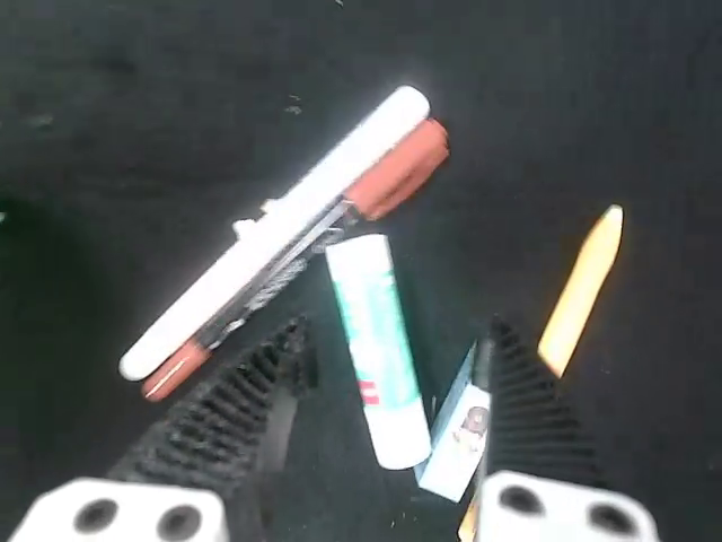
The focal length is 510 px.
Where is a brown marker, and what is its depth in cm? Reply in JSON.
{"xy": [389, 182], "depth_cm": 18.3}
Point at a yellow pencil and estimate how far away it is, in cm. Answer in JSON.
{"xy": [581, 288], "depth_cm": 18.4}
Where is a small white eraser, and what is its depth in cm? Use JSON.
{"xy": [451, 442], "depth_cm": 17.9}
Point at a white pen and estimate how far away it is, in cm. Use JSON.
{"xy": [283, 232], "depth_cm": 18.3}
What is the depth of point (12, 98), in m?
0.185
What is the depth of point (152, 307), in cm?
19.0
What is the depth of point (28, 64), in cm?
18.4
